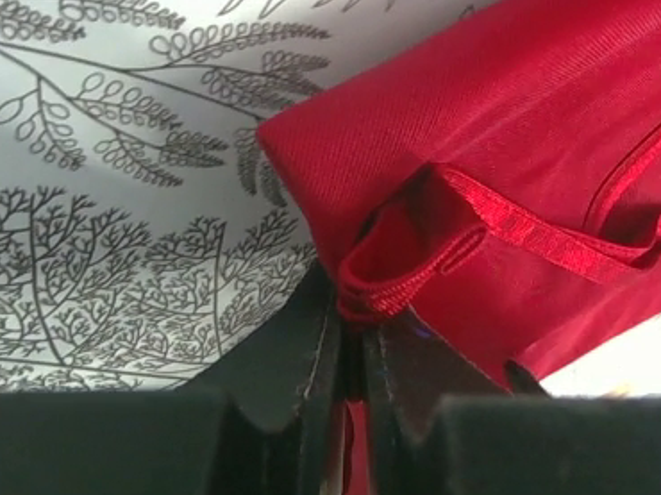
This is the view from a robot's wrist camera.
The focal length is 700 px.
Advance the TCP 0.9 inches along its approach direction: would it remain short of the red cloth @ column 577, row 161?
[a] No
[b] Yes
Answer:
[b] Yes
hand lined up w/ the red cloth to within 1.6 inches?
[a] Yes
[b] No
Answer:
[b] No
